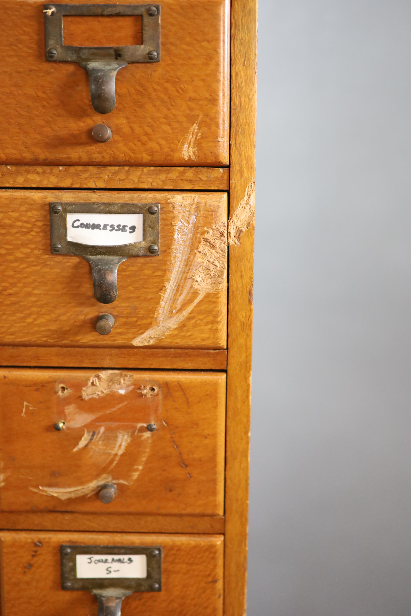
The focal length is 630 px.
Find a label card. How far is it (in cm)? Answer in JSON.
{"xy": [105, 228], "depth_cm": 42.9}
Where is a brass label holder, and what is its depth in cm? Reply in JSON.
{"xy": [102, 56], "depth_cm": 41.0}
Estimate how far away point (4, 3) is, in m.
0.41
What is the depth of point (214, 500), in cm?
45.5
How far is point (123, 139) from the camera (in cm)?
42.4
